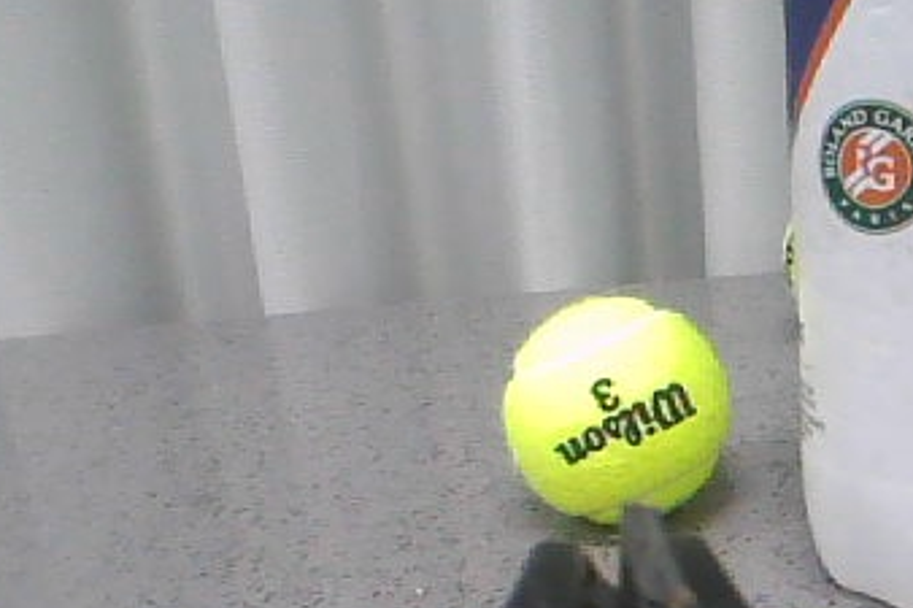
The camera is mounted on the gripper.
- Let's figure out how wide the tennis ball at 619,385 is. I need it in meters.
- ~0.064 meters
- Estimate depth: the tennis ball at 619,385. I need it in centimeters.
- ~36.9 centimeters
